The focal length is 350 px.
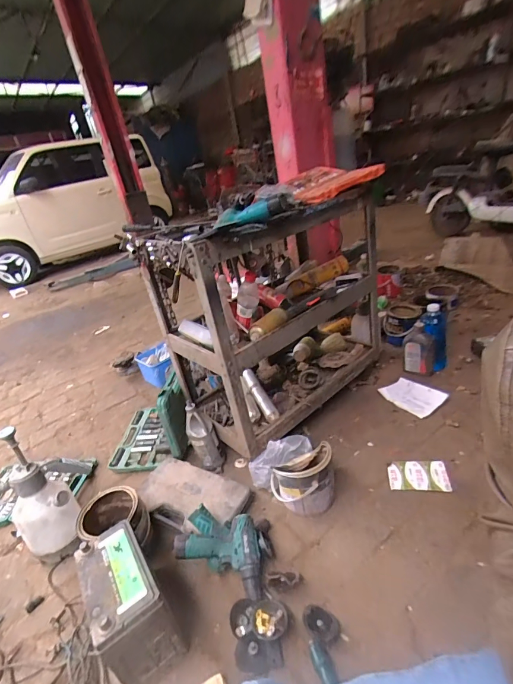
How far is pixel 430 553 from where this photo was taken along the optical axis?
0.844m

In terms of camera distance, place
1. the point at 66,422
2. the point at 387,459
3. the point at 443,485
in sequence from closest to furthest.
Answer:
the point at 443,485 → the point at 387,459 → the point at 66,422

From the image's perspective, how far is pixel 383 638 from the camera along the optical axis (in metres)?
0.699

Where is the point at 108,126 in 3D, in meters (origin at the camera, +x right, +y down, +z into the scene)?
(-0.965, -1.412, 2.323)

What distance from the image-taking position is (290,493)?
3.026 feet

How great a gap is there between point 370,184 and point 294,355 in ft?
2.150

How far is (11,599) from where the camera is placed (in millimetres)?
874

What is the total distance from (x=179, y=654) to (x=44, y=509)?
1.565ft

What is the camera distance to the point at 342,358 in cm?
137.0

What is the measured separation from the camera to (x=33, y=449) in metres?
1.331

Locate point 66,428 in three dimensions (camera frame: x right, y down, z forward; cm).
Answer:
(-77.4, 35.5, 144.8)

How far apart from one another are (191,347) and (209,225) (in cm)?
33.2

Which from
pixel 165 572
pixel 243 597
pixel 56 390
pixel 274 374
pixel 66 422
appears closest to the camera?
pixel 243 597

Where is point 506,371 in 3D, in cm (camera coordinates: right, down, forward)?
(15.2, 1.8, 21.6)

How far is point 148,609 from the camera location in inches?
25.23

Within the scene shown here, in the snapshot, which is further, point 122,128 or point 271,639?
point 122,128

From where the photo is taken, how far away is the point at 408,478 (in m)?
1.018

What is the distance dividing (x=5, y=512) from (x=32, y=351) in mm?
1182

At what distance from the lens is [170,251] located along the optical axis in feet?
2.574

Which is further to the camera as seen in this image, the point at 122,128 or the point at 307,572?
the point at 122,128

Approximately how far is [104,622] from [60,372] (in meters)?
1.438

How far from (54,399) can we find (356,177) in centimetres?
154.3

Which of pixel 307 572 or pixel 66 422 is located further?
pixel 66 422
